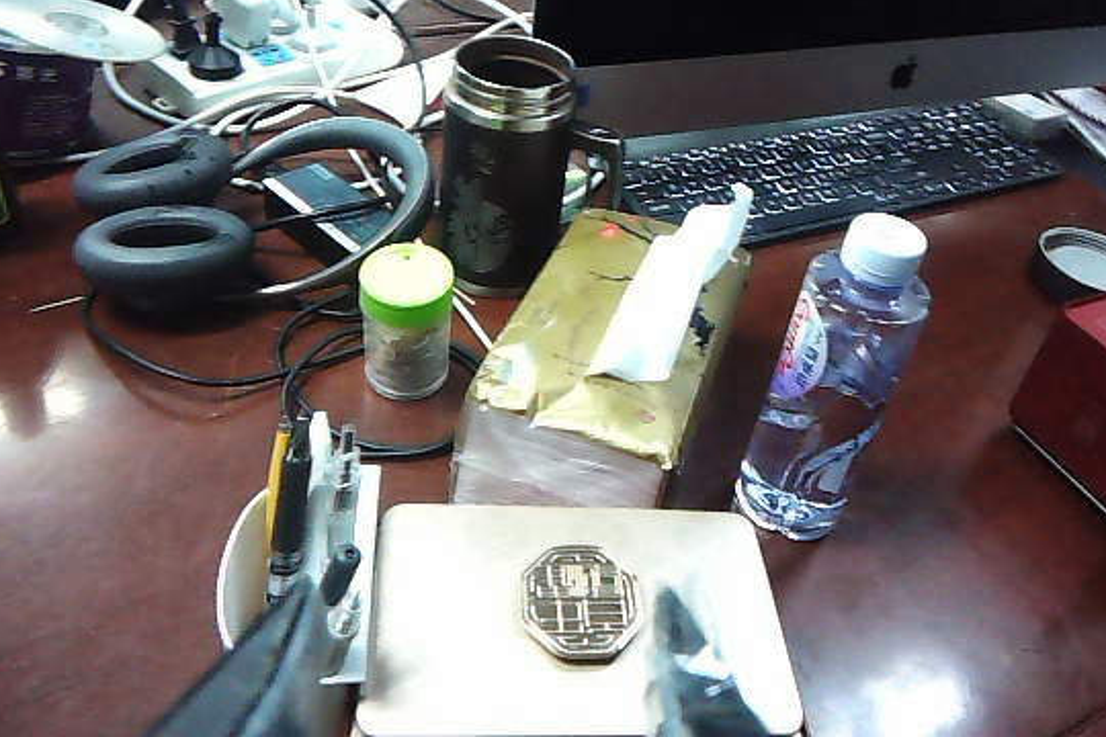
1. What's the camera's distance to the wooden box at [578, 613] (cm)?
33.3 cm
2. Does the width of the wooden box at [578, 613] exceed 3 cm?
Yes
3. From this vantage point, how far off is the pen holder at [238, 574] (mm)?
328 mm
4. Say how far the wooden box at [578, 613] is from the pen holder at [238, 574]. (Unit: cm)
12.0 cm
